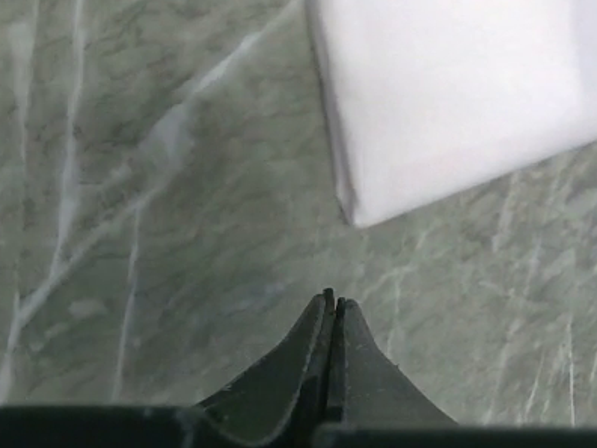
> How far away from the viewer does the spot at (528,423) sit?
~287 millimetres.
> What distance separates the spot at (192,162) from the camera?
~184 millimetres.
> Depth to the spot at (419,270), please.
~235 millimetres.
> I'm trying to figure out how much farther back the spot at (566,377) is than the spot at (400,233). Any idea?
~70 millimetres.
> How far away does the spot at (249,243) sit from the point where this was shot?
~197 millimetres.
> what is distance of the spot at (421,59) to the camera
~196 millimetres.
